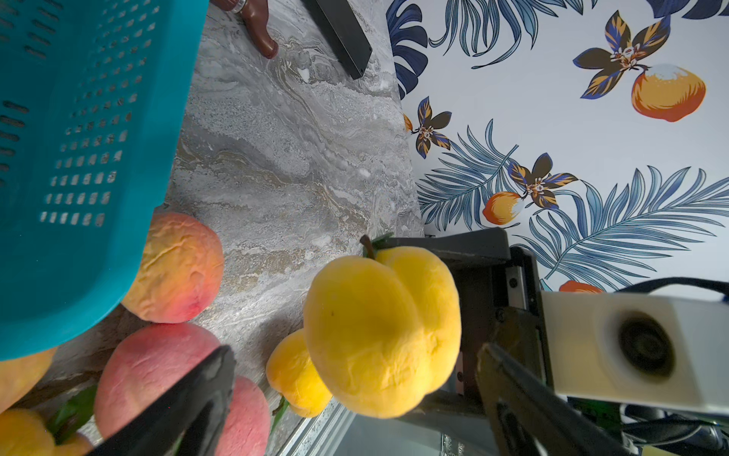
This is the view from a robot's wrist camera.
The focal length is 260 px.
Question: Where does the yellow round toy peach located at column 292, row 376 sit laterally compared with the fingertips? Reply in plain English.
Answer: 6.7cm left, approximately.

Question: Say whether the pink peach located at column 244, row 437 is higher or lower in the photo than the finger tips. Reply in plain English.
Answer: In the photo, the pink peach located at column 244, row 437 appears lower than the finger tips.

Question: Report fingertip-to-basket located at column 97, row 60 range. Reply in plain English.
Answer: Something like 23.5cm.

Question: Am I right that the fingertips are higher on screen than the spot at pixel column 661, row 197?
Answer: No.

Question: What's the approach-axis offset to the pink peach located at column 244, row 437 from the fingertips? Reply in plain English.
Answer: Still 4.4cm.

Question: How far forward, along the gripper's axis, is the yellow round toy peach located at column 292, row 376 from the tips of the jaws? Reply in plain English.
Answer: Roughly 9.9cm.

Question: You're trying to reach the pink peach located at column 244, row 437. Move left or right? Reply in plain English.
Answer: Easy: left.

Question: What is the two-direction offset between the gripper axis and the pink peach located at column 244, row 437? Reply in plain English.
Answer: You'd move 9.1cm left and 15.1cm down.

